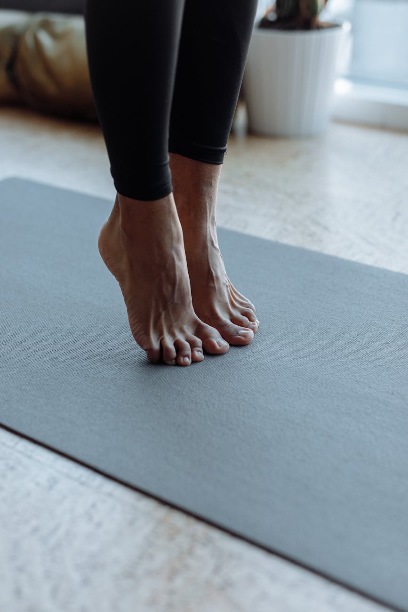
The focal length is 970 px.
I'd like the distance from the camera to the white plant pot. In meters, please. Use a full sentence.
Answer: In this image, the depth of the white plant pot is roughly 2.04 m.
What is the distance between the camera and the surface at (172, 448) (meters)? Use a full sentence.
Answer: Seen from the camera, the surface at (172, 448) lies at a depth of 1.03 m.
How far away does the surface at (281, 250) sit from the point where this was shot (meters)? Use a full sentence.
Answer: Looking through the camera, the surface at (281, 250) is about 1.47 m away.
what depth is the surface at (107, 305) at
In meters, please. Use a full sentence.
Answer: By my estimate, the surface at (107, 305) is 1.29 m from the camera.
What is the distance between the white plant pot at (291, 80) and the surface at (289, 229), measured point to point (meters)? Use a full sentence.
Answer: Going straight from the white plant pot at (291, 80) to the surface at (289, 229) covers 0.59 m.
